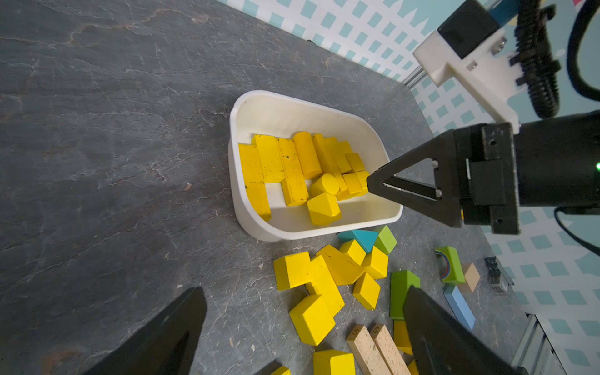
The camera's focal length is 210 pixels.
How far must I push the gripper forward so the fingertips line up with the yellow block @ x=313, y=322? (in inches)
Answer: around 2.4 in
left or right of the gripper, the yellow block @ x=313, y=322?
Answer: right
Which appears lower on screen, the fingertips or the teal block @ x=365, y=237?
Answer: the fingertips
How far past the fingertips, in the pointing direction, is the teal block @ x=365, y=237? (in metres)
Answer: around 0.162 m
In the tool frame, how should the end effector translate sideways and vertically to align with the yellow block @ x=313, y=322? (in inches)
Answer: 0.4 in right, then 4.6 in down
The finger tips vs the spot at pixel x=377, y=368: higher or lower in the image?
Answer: higher
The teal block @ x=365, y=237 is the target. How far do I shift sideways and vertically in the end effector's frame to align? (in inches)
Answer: 3.4 in right, then 4.1 in down
